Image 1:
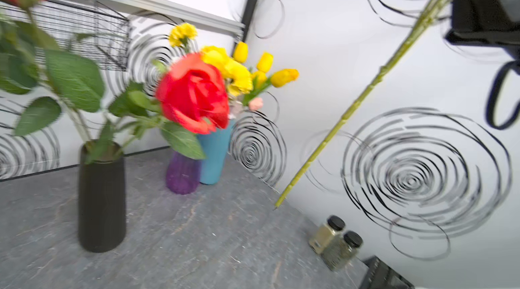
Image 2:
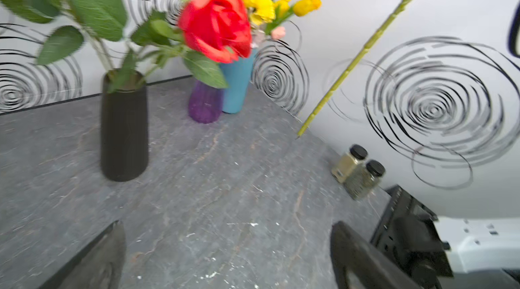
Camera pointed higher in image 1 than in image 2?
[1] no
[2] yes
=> [2]
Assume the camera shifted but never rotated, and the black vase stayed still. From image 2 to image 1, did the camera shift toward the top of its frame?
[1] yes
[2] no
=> [1]
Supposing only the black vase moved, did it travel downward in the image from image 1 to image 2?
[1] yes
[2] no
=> [2]
